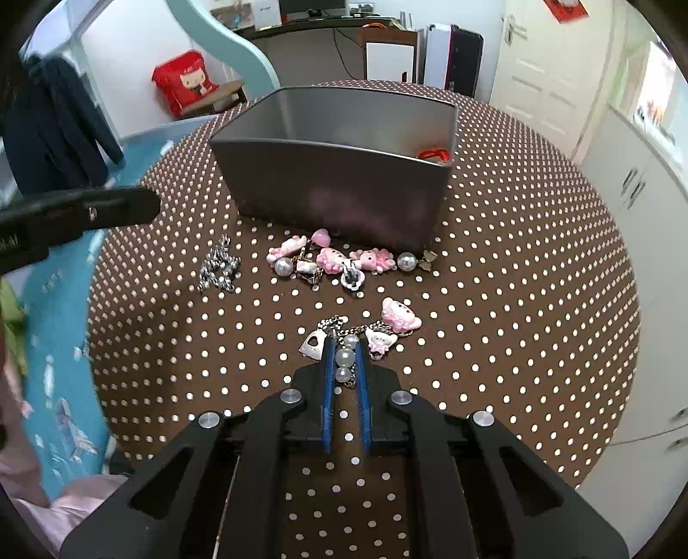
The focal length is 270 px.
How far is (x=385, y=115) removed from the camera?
0.558ft

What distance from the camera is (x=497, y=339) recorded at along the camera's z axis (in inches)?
5.05

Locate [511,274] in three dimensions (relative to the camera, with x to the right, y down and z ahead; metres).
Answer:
(0.109, -0.004, 0.149)

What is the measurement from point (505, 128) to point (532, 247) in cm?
21.5

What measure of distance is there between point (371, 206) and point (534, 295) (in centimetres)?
12.0

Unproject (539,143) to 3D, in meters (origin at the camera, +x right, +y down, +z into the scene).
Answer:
(0.262, -0.184, 0.248)

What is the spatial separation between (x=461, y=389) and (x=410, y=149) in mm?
173

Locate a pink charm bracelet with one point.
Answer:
(331, 259)

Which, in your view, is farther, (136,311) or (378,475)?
(136,311)

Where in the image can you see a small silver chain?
(219, 268)

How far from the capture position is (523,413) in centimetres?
10.5

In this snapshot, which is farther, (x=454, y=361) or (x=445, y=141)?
(x=445, y=141)

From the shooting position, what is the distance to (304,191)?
0.472 feet

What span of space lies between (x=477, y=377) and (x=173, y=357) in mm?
173

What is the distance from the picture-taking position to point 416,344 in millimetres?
131

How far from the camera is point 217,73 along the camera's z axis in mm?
1313

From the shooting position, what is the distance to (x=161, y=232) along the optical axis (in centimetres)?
18.9

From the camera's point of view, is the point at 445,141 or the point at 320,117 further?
the point at 320,117

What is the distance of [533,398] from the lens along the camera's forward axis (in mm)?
108
